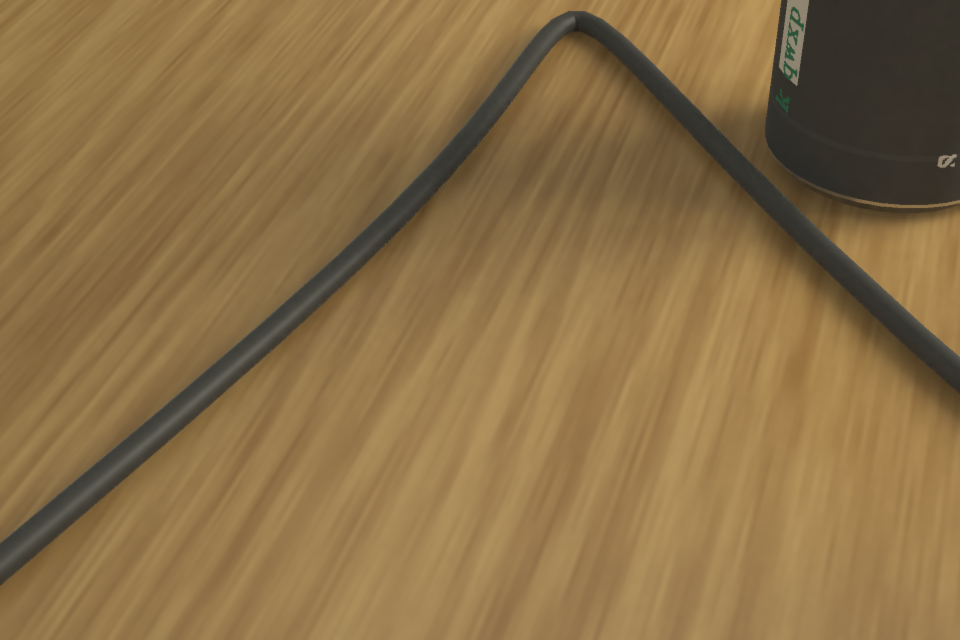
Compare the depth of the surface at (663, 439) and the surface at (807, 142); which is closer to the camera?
Between the surface at (663, 439) and the surface at (807, 142), the one more in the foreground is the surface at (663, 439).

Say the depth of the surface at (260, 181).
Relative to the camera, the surface at (260, 181) sits at a depth of 45.1 cm.

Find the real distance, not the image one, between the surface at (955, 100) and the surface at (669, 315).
In the real scene, the surface at (955, 100) and the surface at (669, 315) are separated by 9.2 cm, point to point.

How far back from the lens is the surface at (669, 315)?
The camera is separated from the surface at (669, 315) by 40.4 cm.

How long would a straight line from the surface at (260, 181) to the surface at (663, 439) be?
The actual distance between the surface at (260, 181) and the surface at (663, 439) is close to 14.4 cm.

